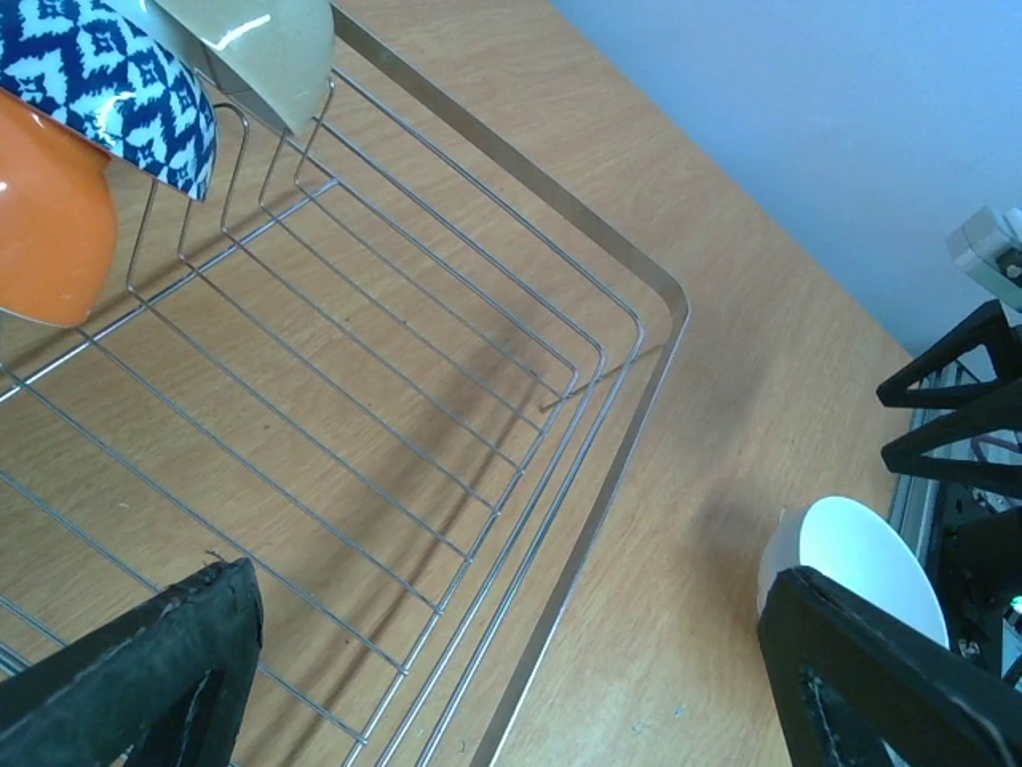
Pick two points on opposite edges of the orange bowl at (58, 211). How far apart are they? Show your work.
Physical size ≈ 6.7 cm
Edge pixels: (58, 123), (58, 325)
Size in the image = 325 - 123 = 202 px
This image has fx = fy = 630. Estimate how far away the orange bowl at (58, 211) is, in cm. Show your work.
Depth = focal length * physical size / size in the image = 630 * 6.7 / 202 = 20.9 cm
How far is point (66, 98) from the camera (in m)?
0.197
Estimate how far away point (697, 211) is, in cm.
63.2
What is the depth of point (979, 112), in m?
0.601
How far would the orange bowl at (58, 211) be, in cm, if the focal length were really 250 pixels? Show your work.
Depth = focal length * physical size / size in the image = 250 * 6.7 / 202 = 8.3 cm
